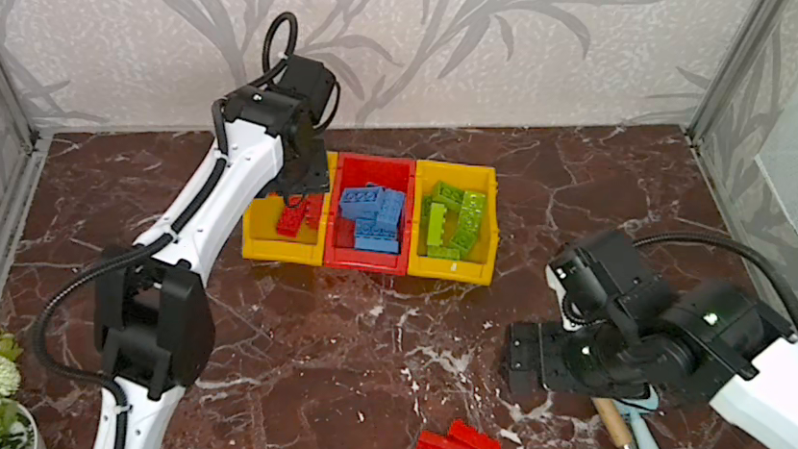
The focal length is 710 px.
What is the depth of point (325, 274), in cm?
104.8
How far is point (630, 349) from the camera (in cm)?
53.7
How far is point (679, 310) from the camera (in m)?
0.516
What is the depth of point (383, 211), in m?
1.064
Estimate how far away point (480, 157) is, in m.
1.200
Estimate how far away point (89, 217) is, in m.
1.119
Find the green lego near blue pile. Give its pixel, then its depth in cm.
(471, 212), 109.0 cm
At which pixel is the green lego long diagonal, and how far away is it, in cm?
(436, 224), 104.8 cm
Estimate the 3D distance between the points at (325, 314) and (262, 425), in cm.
17.9
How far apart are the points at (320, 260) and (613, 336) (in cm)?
50.0
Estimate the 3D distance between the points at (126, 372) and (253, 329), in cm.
35.0
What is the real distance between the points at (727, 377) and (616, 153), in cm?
78.2
